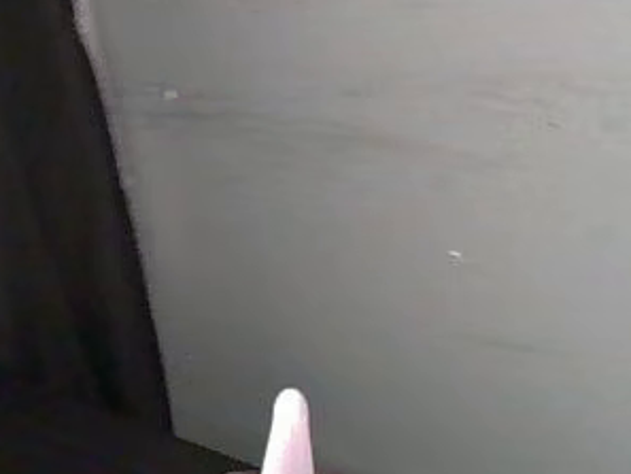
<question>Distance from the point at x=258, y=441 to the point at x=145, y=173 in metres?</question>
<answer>Estimated: 0.375 metres.</answer>
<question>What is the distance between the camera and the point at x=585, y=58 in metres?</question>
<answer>0.681 metres.</answer>
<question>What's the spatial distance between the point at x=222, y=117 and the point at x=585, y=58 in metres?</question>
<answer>Best guess: 0.380 metres.</answer>
